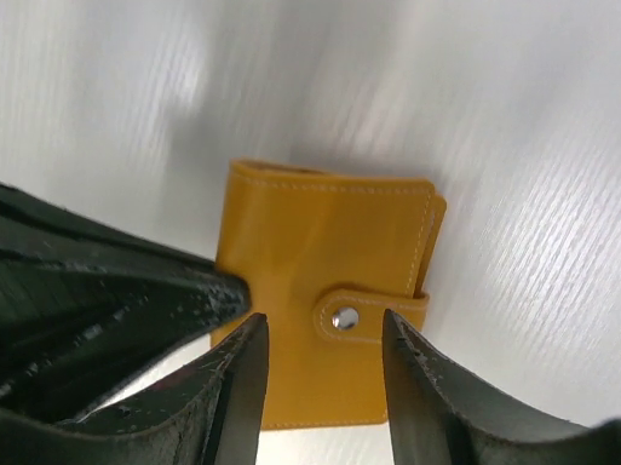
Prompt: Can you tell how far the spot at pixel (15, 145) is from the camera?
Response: The spot at pixel (15, 145) sits 0.233 m from the camera.

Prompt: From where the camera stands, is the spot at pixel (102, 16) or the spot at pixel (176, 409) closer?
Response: Of the two, the spot at pixel (102, 16) and the spot at pixel (176, 409), the one nearest the camera is the spot at pixel (176, 409).

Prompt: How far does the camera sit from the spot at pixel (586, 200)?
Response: From the lens, the spot at pixel (586, 200) is about 0.168 m away.

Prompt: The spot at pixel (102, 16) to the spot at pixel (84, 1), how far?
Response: distance from the spot at pixel (102, 16) to the spot at pixel (84, 1) is roughly 0.010 m

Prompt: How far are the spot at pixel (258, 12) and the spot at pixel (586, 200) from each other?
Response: The actual distance between the spot at pixel (258, 12) and the spot at pixel (586, 200) is close to 0.143 m.

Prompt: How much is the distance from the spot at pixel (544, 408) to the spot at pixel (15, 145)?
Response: As the crow flies, the spot at pixel (544, 408) to the spot at pixel (15, 145) is 0.267 m.

